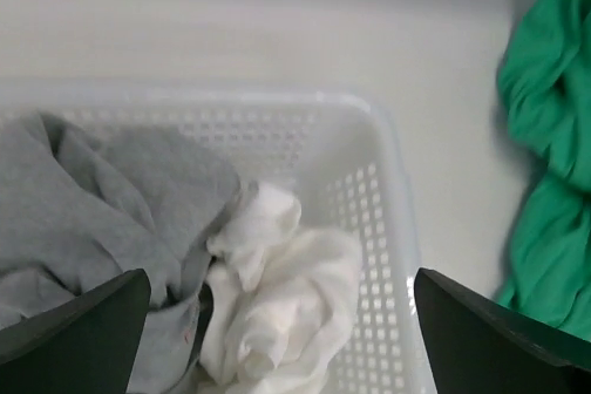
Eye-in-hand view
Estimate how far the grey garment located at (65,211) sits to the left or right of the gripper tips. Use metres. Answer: 0.112 metres to the left
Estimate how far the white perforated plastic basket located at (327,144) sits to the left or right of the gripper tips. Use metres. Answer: 0.033 metres to the right
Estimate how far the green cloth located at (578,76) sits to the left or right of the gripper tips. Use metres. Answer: 0.287 metres to the right
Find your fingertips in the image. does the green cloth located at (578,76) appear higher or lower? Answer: higher
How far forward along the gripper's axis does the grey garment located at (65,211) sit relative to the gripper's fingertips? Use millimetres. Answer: approx. 73 millimetres
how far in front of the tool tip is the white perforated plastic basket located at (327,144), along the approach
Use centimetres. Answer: approx. 18.6 centimetres
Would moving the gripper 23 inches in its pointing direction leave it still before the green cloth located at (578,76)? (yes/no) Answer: no
